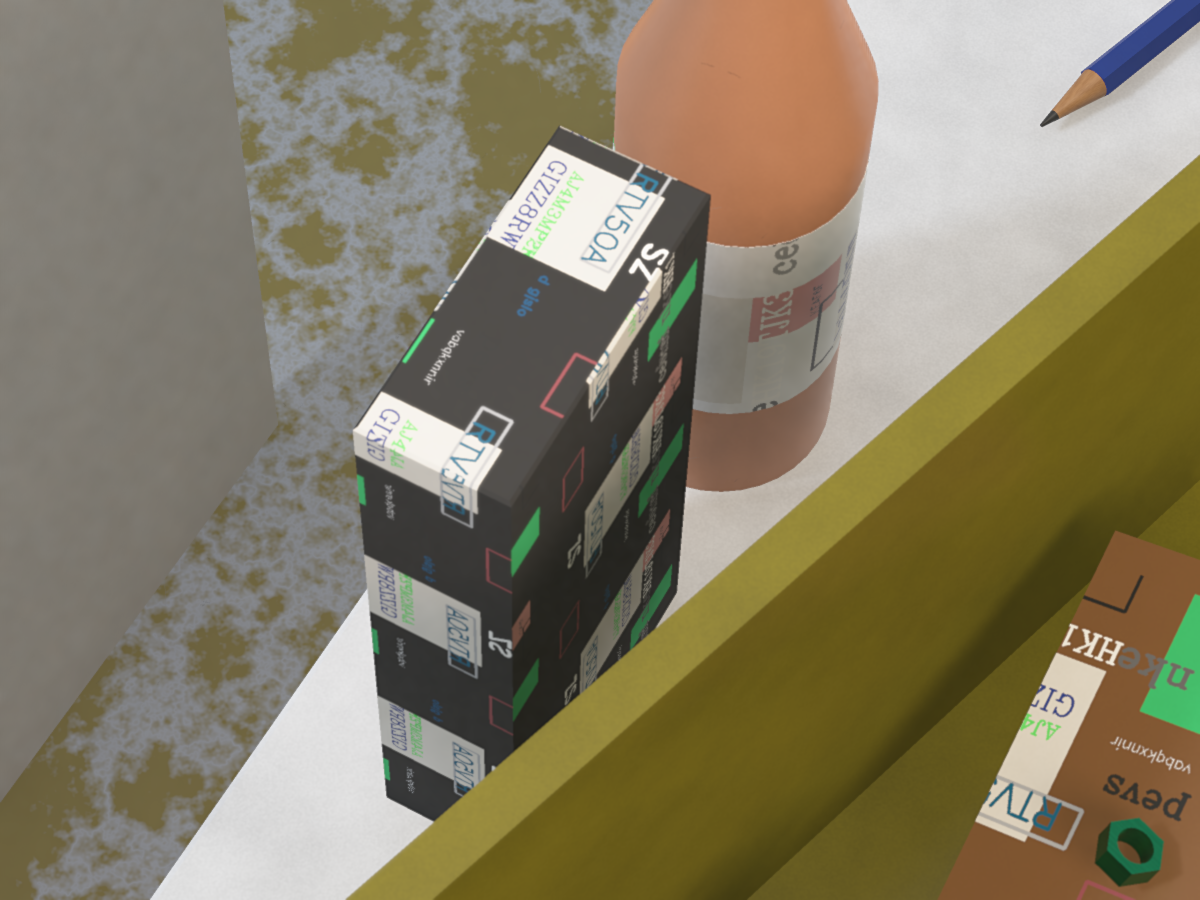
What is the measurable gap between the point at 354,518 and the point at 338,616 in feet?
0.194

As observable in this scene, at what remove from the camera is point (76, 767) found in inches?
66.02

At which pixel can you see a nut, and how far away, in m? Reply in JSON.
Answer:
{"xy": [1139, 842], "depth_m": 0.724}

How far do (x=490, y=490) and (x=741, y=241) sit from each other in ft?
0.432

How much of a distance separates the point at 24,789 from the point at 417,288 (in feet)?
1.185

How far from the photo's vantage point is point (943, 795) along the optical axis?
0.807 meters

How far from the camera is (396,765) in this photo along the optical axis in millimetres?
785

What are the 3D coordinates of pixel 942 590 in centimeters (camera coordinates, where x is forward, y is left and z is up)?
(73.6, -7.7, -3.2)

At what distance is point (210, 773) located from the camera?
1677 mm

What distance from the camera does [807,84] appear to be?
2.355 ft

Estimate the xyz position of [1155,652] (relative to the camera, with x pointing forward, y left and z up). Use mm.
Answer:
(746, -126, -46)

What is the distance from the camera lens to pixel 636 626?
80.7cm

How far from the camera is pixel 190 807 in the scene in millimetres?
1667

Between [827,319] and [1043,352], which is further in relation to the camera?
[827,319]

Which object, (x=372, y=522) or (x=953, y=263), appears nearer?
(x=372, y=522)

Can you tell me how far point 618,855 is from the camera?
68.5cm

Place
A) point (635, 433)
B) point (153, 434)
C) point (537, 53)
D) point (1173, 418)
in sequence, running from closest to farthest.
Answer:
point (635, 433), point (1173, 418), point (153, 434), point (537, 53)

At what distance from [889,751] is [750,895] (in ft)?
0.161
